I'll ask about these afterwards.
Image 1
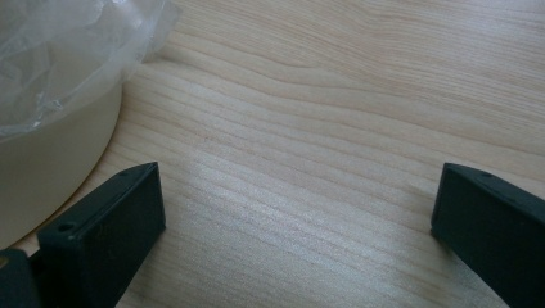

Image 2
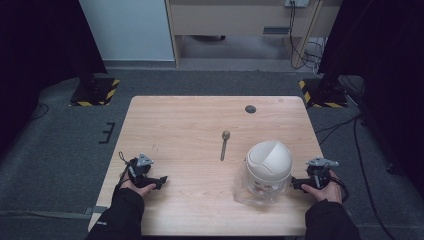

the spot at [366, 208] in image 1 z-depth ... 10.2 cm.
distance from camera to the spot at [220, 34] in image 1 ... 13.8 cm.
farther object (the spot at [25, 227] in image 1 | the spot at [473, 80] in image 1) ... The spot at [473, 80] in image 1.
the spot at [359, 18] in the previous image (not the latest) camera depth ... 14.1 cm.
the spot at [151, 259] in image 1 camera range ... 9.2 cm.
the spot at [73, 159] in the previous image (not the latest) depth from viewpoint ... 10.3 cm.
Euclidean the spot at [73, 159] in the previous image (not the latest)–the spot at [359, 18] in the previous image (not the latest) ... 14.3 cm.
